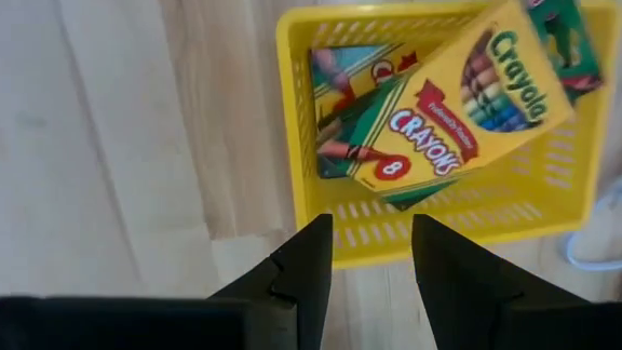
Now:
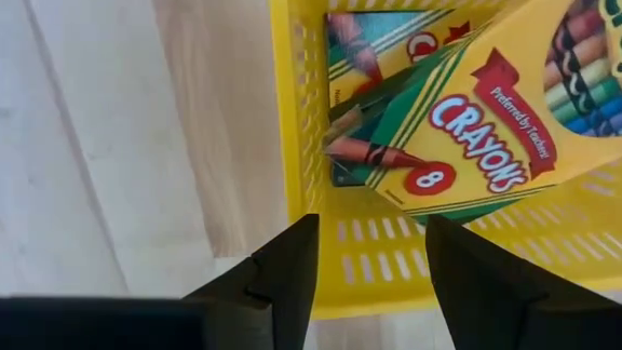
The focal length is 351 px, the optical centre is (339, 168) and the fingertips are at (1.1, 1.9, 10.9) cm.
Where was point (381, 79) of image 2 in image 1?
[354, 97]
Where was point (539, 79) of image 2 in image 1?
[458, 96]
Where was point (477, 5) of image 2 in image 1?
[420, 40]
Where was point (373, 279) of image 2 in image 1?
[355, 244]
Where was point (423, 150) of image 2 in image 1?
[386, 147]
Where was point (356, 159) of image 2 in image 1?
[340, 156]
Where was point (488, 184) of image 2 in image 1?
[434, 169]
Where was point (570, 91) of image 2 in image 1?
[479, 103]
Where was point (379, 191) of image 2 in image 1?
[357, 179]
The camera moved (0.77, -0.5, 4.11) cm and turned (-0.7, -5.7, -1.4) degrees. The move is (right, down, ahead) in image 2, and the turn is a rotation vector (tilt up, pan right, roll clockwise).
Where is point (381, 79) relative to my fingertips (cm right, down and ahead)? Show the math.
Same point in image 1: (354, 97)
Lens distortion: small, but the parallax is too slight for a reliable depth
Depth ≈ 14.4 cm
Right of the camera = (x − centre x) × depth / focal length = (381 − 339) × 14.4 / 351 = 1.7 cm
Down from the camera = (y − centre y) × depth / focal length = (79 − 168) × 14.4 / 351 = -3.7 cm
Offset = (right, down, depth) − fingertips = (1.7, -3.7, 14.4) − (1.1, 1.9, 10.9) = (0.6, -5.6, 3.5) cm
Is that point where the fingertips would close? no
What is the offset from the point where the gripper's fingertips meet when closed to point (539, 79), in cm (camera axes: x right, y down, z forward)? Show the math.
Same point in image 1: (458, 96)
Lens distortion: small
With the camera's turn undone = (458, 96) rotated by (0.7, 5.7, 1.4) degrees = (501, 92)
Shift in x = 501 − 539 = -38 px
Pixels from centre = 501 − 339 = 162 px
Depth = (focal length × move right − pixels from centre × move ahead) / shift = (351 × 0.77 − 162 × 4.11) / (-38) = (270.27 − 665.82) / (-38) = -395.55 / (-38) = 10.4 cm
Right of the camera = (x − centre x) × depth / focal length = (539 − 339) × 10.4 / 351 = 5.9 cm
Down from the camera = (y − centre y) × depth / focal length = (79 − 168) × 10.4 / 351 = -2.6 cm
Offset = (right, down, depth) − fingertips = (5.9, -2.6, 10.4) − (1.1, 1.9, 10.9) = (4.8, -4.5, -0.5) cm
Is that point where the fingertips would close? no
